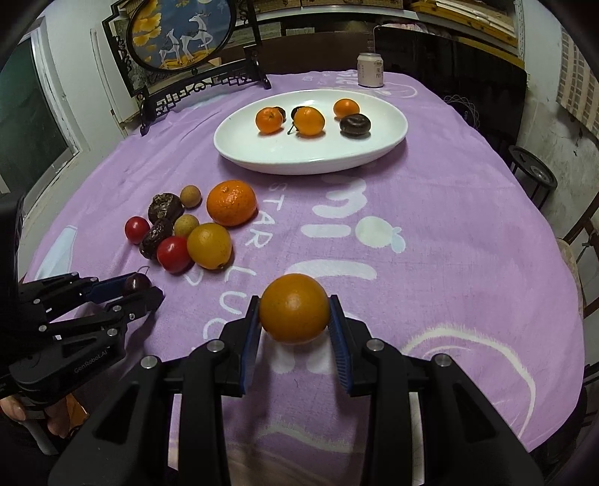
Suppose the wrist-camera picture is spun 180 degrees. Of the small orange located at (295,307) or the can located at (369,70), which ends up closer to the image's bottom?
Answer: the can
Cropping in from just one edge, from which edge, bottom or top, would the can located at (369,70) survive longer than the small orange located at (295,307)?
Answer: bottom
